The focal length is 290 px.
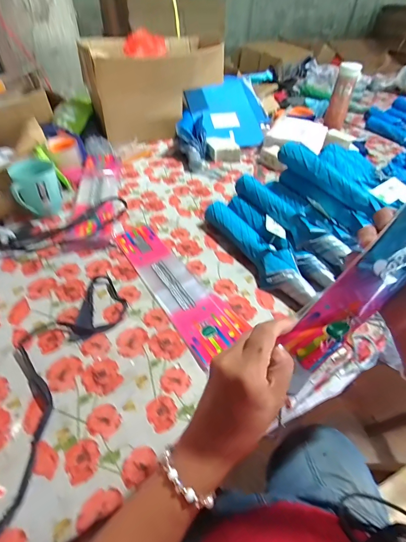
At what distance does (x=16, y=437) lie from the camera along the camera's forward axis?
339 mm

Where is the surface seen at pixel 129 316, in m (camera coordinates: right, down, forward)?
(-0.117, 0.072, 0.467)

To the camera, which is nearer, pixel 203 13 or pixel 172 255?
pixel 172 255

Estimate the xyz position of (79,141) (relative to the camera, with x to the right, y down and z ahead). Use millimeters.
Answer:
(-335, -349, 795)

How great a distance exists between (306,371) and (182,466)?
13.2cm

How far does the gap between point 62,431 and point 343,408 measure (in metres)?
1.024

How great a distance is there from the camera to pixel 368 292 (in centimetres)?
25.0

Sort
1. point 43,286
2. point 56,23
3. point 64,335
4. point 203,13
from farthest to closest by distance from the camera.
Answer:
point 203,13 → point 56,23 → point 43,286 → point 64,335

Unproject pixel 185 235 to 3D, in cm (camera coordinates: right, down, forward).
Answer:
(-3.7, -7.5, 61.9)

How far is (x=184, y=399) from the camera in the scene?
1.241 feet

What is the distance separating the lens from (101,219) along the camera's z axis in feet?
1.994

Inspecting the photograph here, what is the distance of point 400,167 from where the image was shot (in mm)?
791

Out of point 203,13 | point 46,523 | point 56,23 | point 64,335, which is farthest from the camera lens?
point 203,13

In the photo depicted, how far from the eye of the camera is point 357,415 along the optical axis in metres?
1.042

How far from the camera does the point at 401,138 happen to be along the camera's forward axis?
1.036 meters

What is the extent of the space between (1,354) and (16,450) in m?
0.137

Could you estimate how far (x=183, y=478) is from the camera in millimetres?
237

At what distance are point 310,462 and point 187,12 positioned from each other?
1.717 meters

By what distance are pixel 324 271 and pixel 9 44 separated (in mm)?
1209

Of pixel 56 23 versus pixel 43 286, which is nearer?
pixel 43 286

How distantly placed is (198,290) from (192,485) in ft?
1.003

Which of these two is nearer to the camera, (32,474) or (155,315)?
(32,474)

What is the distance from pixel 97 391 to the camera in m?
0.380
